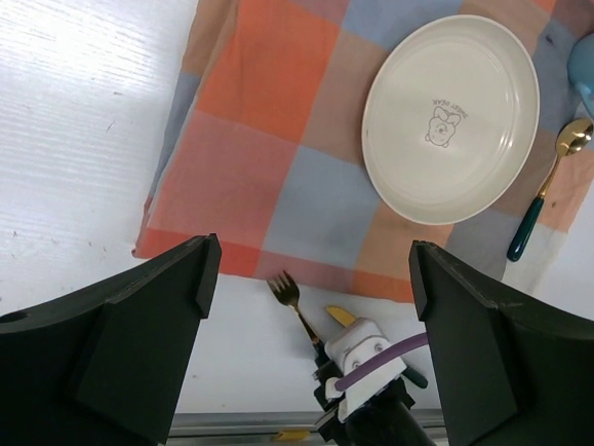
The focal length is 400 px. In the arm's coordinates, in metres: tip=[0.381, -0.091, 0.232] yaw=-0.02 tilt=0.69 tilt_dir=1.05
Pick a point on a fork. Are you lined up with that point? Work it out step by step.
Fork: pixel (283, 286)
Going straight down, the gripper lands at: (230, 156)
Offset right in the picture ~ 0.044 m
Offset up in the picture ~ -0.132 m
Picture right, in the arm's axes = (cos(yaw), sin(yaw)) = (cos(-0.02), sin(-0.02)) = (1.000, -0.020)
Picture up, in the arm's axes = (-sin(yaw), cos(yaw)) = (0.020, 1.000)
Move = offset right * picture right + offset up * picture up = 0.044 * (1.000, -0.020) + (-0.132) * (0.020, 1.000) = (0.041, -0.133) m
New position = tip + move = (0.381, -0.091) + (0.041, -0.133) = (0.422, -0.224) m
Distance to move = sqrt(0.041**2 + (-0.133)**2) = 0.139 m
Lined up (within 0.02 m)? 0.139 >= 0.02, so no
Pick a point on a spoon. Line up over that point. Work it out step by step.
Spoon: pixel (576, 135)
Going straight down, the gripper lands at: (230, 156)
Offset right in the picture ~ 0.383 m
Offset up in the picture ~ 0.006 m
Picture right, in the arm's axes = (cos(yaw), sin(yaw)) = (cos(-0.02), sin(-0.02)) = (1.000, -0.020)
Picture up, in the arm's axes = (-sin(yaw), cos(yaw)) = (0.020, 1.000)
Move = offset right * picture right + offset up * picture up = 0.383 * (1.000, -0.020) + 0.006 * (0.020, 1.000) = (0.383, -0.002) m
New position = tip + move = (0.381, -0.091) + (0.383, -0.002) = (0.764, -0.093) m
Distance to move = sqrt(0.383**2 + (-0.002)**2) = 0.383 m
Lined up before the move (within 0.02 m)? 0.383 >= 0.02, so no
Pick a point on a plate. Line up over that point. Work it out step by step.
Plate: pixel (449, 121)
Going straight down, the gripper lands at: (230, 156)
Offset right in the picture ~ 0.217 m
Offset up in the picture ~ 0.023 m
Picture right, in the arm's axes = (cos(yaw), sin(yaw)) = (cos(-0.02), sin(-0.02)) = (1.000, -0.020)
Picture up, in the arm's axes = (-sin(yaw), cos(yaw)) = (0.020, 1.000)
Move = offset right * picture right + offset up * picture up = 0.217 * (1.000, -0.020) + 0.023 * (0.020, 1.000) = (0.217, 0.019) m
New position = tip + move = (0.381, -0.091) + (0.217, 0.019) = (0.598, -0.072) m
Distance to move = sqrt(0.217**2 + 0.019**2) = 0.218 m
Lined up before the move (within 0.02 m)? 0.218 >= 0.02, so no
